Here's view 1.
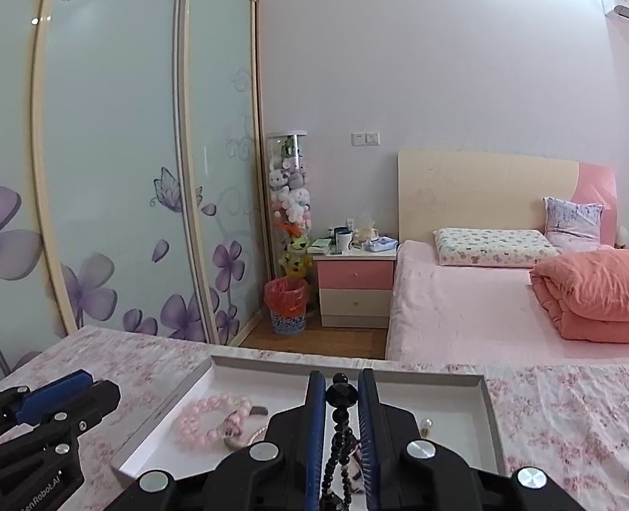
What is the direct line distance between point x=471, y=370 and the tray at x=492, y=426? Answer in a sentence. The distance from point x=471, y=370 to the tray at x=492, y=426 is 14cm.
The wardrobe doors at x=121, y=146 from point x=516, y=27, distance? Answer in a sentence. In the real scene, the wardrobe doors at x=121, y=146 and point x=516, y=27 are separated by 230cm, point to point.
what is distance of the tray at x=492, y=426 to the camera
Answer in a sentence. In this image, the depth of the tray at x=492, y=426 is roughly 27cm.
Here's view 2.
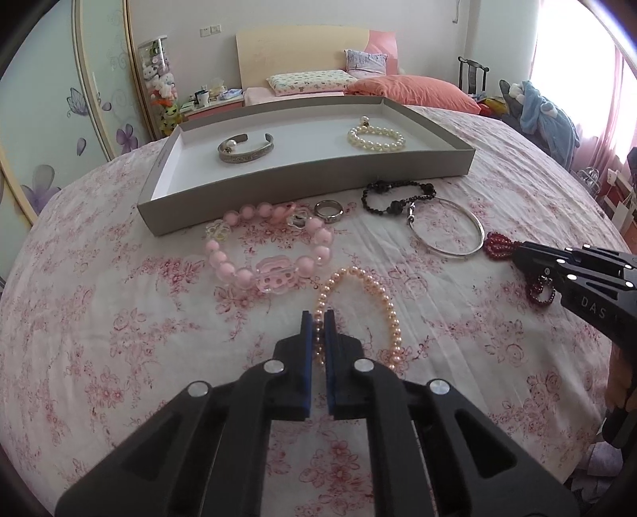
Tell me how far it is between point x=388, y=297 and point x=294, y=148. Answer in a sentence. The vector from point x=388, y=297 to point x=294, y=148 has a length of 20cm.
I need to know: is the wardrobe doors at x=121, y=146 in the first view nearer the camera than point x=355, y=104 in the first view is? yep
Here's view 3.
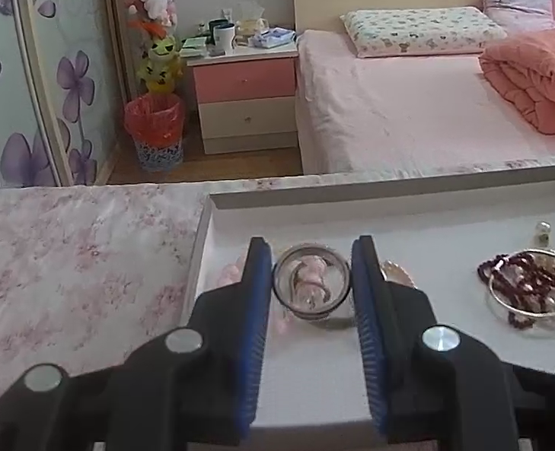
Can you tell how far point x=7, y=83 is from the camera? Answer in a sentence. The camera's distance to point x=7, y=83 comes out to 119cm.
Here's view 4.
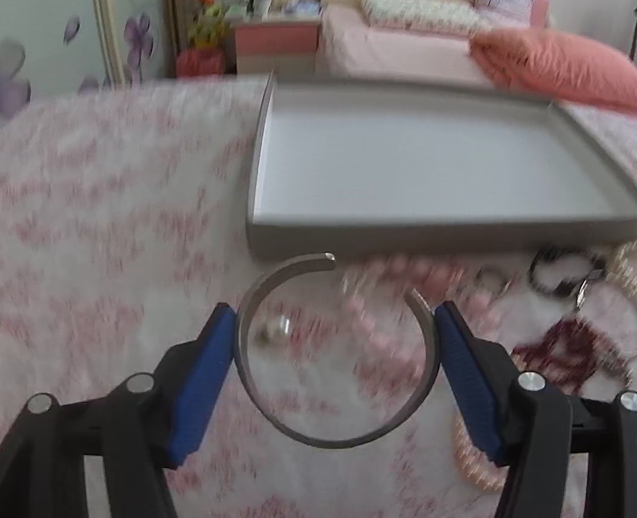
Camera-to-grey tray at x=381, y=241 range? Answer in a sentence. The range from the camera to the grey tray at x=381, y=241 is 21cm.
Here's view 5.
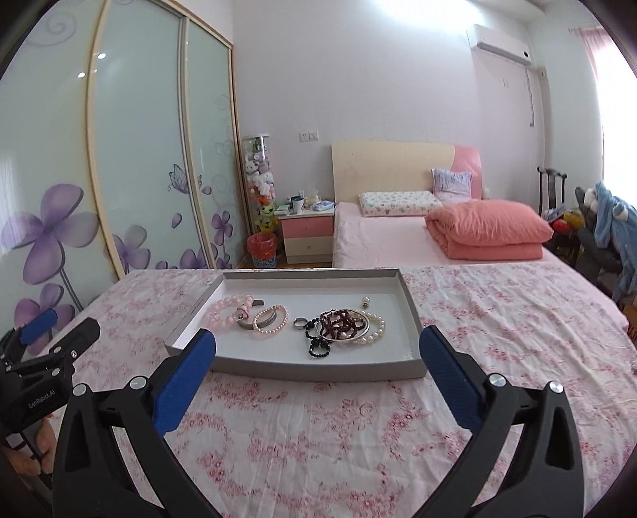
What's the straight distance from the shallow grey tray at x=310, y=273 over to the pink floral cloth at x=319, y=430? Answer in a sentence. The segment joining the shallow grey tray at x=310, y=273 and the pink floral cloth at x=319, y=430 has a length of 27cm.
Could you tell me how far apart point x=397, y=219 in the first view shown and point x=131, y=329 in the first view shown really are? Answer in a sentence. In the real scene, point x=397, y=219 in the first view shown and point x=131, y=329 in the first view shown are separated by 164cm, point to point.
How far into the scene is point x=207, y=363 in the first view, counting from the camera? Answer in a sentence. Measured from the camera, point x=207, y=363 in the first view is 41cm away.
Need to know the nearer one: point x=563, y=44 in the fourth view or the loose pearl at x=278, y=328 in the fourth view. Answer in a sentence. Of point x=563, y=44 in the fourth view and the loose pearl at x=278, y=328 in the fourth view, nearest the camera position is the loose pearl at x=278, y=328 in the fourth view.
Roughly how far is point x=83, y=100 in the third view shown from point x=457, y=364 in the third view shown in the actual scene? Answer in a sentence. The actual distance between point x=83, y=100 in the third view shown and point x=457, y=364 in the third view shown is close to 189cm.
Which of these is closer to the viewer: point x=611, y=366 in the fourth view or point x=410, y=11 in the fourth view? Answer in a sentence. Of point x=410, y=11 in the fourth view and point x=611, y=366 in the fourth view, the one nearer the lens is point x=611, y=366 in the fourth view.
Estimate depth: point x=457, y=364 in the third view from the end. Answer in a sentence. From the lens, point x=457, y=364 in the third view from the end is about 7cm away.
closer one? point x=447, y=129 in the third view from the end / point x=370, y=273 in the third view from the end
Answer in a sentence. Looking at point x=447, y=129 in the third view from the end and point x=370, y=273 in the third view from the end, the camera sits closer to point x=370, y=273 in the third view from the end.
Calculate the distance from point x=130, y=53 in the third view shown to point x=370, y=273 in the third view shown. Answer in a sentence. The distance of point x=130, y=53 in the third view shown from point x=370, y=273 in the third view shown is about 211cm.
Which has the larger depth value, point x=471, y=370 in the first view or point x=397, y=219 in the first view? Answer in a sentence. Between point x=471, y=370 in the first view and point x=397, y=219 in the first view, the greater distance from the camera belongs to point x=397, y=219 in the first view.
